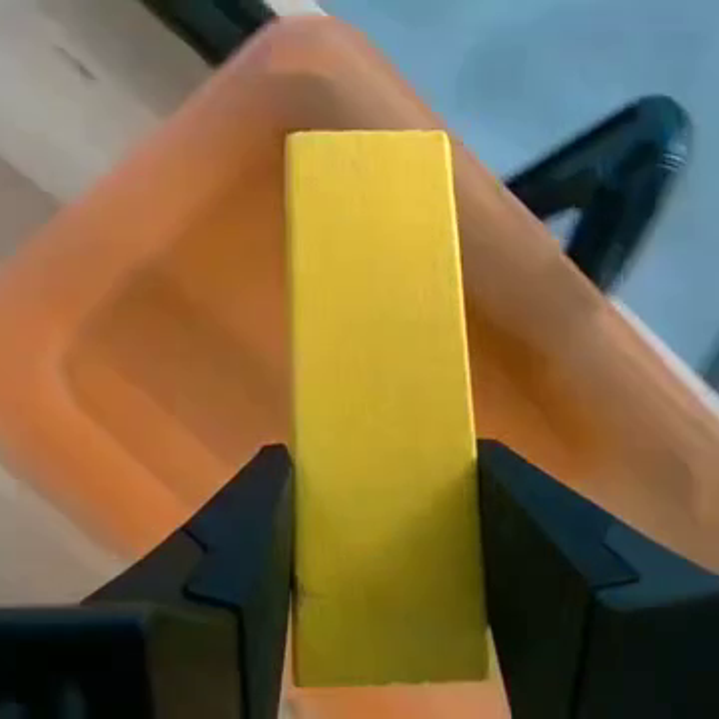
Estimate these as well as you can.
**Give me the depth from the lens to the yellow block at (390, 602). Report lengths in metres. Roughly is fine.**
About 0.09 metres from the camera.

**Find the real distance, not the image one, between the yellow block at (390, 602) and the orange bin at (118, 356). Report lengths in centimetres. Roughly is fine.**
About 14 centimetres apart.

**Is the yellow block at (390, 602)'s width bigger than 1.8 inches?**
No.

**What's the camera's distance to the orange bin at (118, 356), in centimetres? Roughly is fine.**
Estimated at 21 centimetres.

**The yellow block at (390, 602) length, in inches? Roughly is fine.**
Estimated 3 inches.

